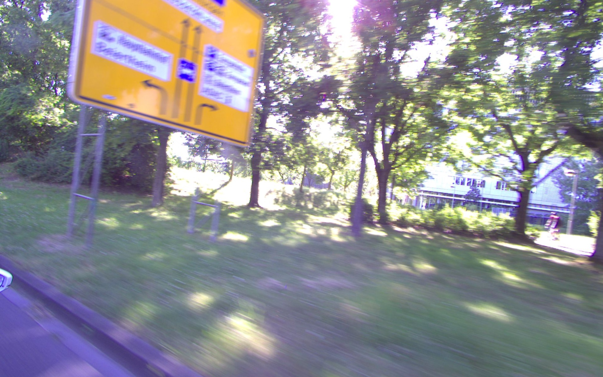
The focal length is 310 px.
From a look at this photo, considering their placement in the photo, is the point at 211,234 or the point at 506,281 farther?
the point at 211,234

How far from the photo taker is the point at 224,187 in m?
21.3

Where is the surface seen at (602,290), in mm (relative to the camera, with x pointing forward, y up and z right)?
(6428, -1870, 6215)

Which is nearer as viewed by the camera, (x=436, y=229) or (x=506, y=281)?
(x=506, y=281)

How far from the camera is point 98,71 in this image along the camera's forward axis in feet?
15.4

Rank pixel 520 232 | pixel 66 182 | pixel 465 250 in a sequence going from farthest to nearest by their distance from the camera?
pixel 520 232 > pixel 66 182 > pixel 465 250

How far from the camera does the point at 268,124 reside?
20.9m

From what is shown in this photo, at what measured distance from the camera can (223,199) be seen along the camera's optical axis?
1846 centimetres

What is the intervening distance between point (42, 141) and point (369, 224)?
1603cm

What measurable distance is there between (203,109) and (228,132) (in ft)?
2.38

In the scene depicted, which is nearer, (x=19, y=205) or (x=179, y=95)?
(x=179, y=95)

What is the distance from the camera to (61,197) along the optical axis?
1034 centimetres

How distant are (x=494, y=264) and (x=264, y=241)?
591cm

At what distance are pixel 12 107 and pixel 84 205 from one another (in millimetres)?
7355

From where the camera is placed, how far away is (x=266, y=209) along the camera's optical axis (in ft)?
57.1

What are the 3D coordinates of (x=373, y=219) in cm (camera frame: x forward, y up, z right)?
(1605, -114, 367)

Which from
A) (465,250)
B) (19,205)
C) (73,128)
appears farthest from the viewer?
(73,128)

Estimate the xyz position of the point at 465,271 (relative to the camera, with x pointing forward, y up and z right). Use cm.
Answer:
(659, -152, 347)

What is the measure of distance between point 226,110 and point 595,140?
29.0ft

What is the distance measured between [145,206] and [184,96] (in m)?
6.65

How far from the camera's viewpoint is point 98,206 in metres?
9.72

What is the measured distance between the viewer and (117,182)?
14148 mm

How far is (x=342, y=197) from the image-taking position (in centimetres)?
2542
